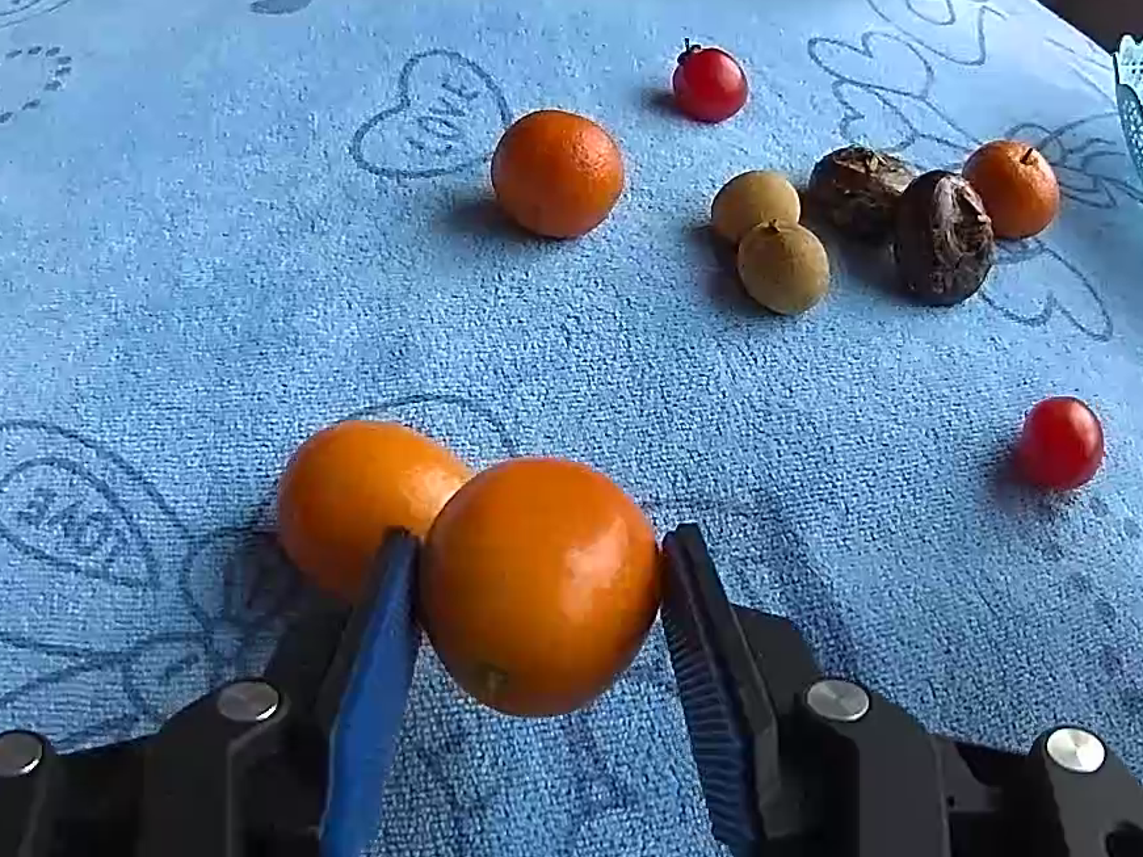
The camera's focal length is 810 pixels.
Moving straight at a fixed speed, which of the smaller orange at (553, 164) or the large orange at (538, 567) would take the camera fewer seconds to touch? the large orange
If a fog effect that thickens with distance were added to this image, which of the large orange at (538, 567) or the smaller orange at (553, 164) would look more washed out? the smaller orange
